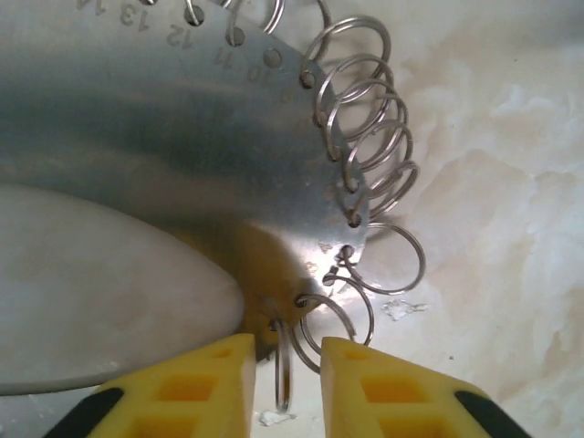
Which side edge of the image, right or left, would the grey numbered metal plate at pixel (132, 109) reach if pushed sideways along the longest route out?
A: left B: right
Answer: B
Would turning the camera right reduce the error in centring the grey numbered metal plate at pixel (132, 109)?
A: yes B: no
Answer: B
